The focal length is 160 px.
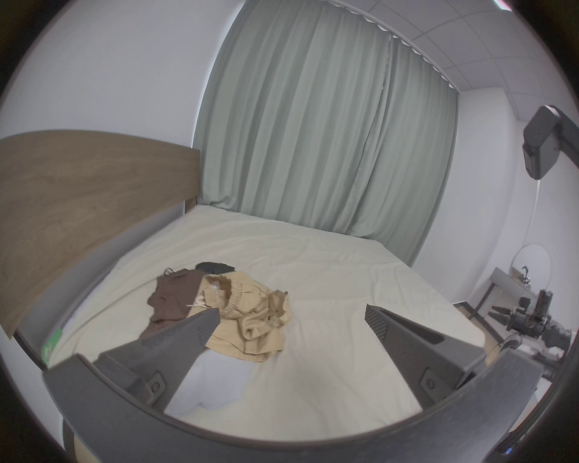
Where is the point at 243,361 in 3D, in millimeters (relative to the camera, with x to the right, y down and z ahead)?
(-113, 314, 303)

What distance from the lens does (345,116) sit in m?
1.163

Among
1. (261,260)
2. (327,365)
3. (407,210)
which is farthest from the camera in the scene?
(407,210)

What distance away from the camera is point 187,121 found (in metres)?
0.869

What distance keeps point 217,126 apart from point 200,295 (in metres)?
1.251

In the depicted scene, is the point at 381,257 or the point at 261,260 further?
the point at 381,257

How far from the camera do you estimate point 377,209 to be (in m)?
1.533

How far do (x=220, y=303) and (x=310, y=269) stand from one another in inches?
20.41

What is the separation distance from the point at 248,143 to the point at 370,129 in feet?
3.748

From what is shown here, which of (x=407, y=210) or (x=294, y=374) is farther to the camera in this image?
(x=407, y=210)

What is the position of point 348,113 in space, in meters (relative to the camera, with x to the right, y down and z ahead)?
(0.545, -1.094, 1.173)

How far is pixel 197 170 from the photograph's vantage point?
1115mm

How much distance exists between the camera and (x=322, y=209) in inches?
60.91

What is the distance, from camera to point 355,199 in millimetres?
1453

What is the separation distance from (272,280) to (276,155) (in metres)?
1.030

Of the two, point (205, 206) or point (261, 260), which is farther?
point (205, 206)

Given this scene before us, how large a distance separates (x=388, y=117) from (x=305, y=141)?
2.897 ft

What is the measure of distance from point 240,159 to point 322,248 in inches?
38.68

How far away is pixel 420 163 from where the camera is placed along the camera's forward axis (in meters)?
1.374

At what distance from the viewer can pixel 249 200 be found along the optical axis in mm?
1380

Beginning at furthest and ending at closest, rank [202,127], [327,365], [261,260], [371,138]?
1. [371,138]
2. [202,127]
3. [261,260]
4. [327,365]

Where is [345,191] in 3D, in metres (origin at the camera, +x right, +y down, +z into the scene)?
(0.547, -0.400, 1.466)

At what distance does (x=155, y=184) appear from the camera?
63.9 centimetres
